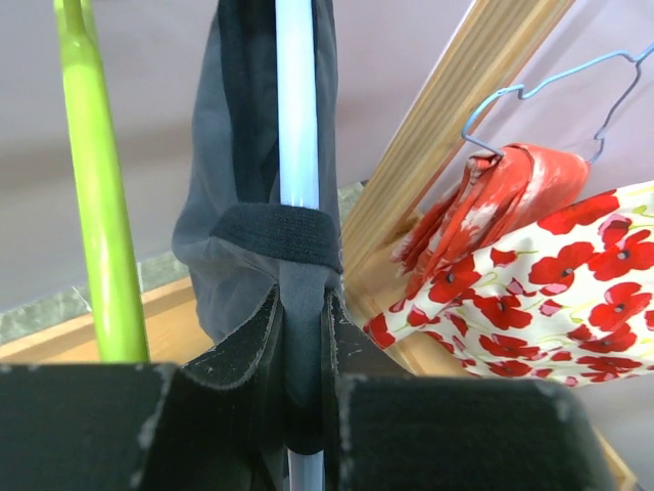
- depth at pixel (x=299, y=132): 12.0 cm
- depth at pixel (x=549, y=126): 57.8 cm
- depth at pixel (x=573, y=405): 3.4 cm
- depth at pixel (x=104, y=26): 33.2 cm
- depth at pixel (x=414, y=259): 58.2 cm
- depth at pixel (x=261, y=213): 12.3 cm
